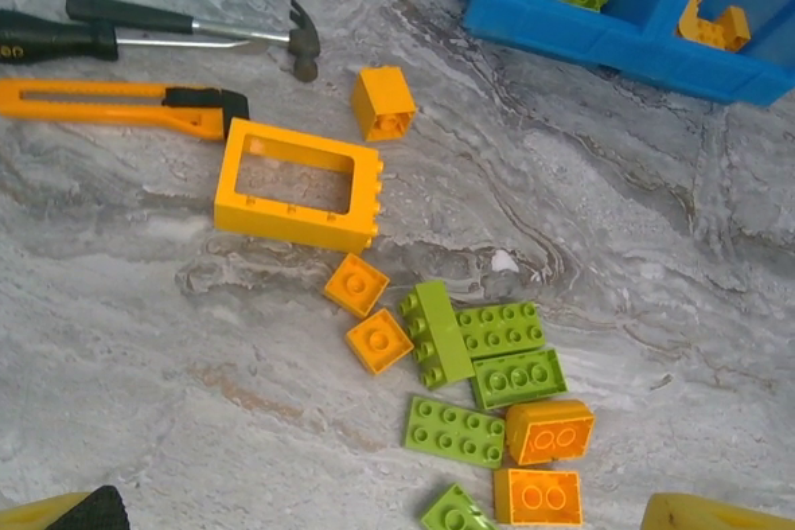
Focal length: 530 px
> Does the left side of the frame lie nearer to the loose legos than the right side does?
No
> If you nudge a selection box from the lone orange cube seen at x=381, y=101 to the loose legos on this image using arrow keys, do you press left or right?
Right
